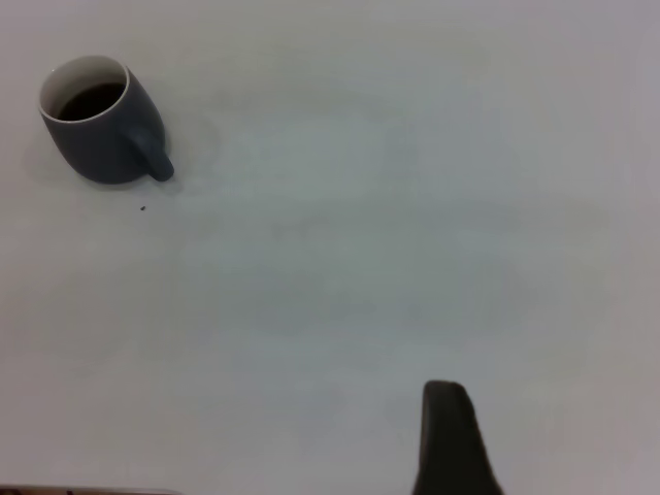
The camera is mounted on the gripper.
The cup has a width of 0.094 m.
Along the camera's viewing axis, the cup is 0.538 m out.
